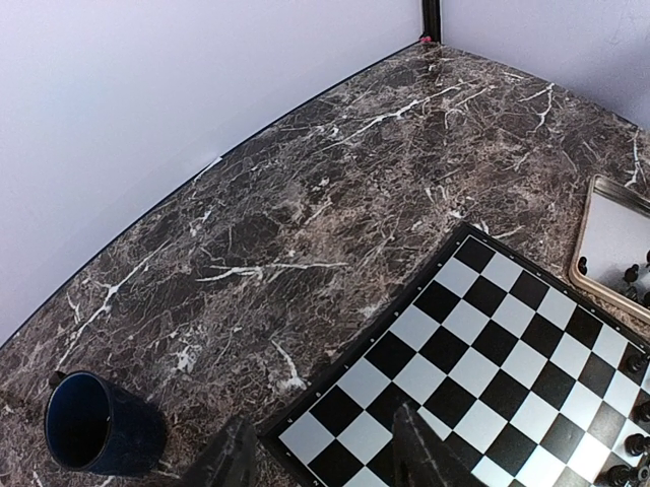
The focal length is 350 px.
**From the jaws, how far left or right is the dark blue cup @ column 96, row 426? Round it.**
Roughly 22 cm to the left.

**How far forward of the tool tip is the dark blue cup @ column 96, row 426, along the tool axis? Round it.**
It's 11 cm.

